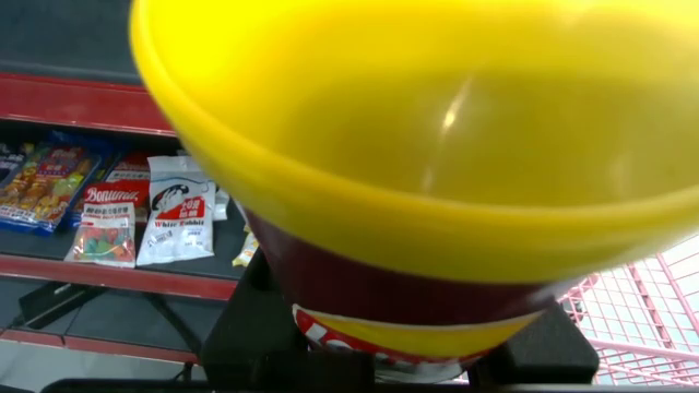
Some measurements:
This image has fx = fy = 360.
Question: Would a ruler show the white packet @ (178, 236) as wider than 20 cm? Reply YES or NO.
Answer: NO.

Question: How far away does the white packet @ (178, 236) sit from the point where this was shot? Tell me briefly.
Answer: Depth: 65.9 cm.

